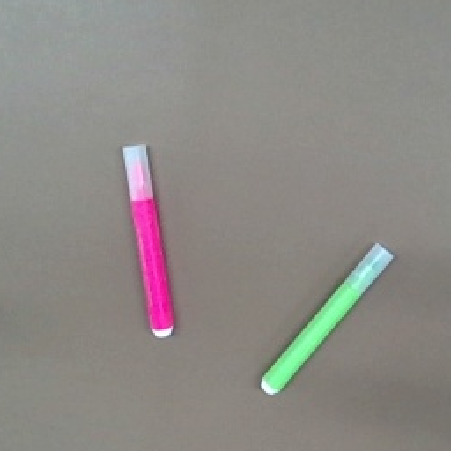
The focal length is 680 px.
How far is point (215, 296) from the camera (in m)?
0.483
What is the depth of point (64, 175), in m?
0.462
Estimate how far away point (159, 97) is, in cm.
44.8
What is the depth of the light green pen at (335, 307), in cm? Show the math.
Physical size ~ 13.3 cm
Edges: (264, 392), (387, 248)
Size in pixels = sqrt((387 - 264)**2 + (392 - 248)**2) = 189 px
Depth = focal length * physical size / size in pixels = 680 * 13.3 / 189 = 47.9 cm
